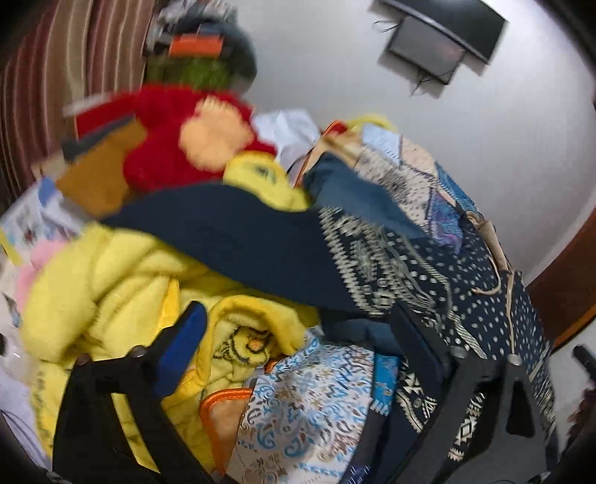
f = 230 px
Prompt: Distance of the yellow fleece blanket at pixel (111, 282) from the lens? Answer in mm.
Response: 145

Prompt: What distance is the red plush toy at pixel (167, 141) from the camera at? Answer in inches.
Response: 9.9

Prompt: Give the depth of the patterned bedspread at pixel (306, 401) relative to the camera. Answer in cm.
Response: 16.2

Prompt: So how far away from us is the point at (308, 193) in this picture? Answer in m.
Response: 0.335

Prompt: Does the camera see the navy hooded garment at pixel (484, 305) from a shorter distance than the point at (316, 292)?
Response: No

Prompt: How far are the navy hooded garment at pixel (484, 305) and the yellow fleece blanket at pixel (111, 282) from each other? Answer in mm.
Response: 484

